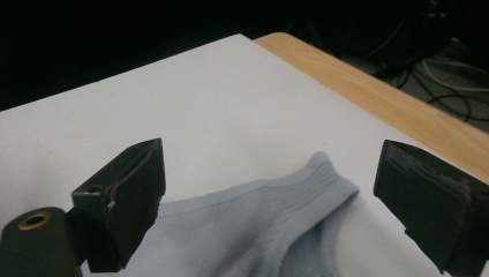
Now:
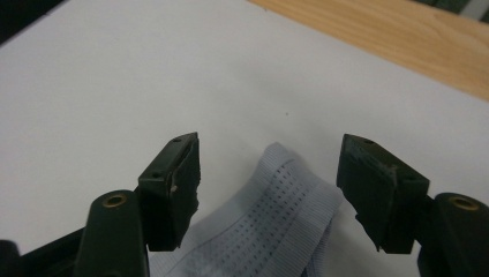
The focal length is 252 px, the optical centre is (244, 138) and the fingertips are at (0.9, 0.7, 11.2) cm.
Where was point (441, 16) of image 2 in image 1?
[441, 115]
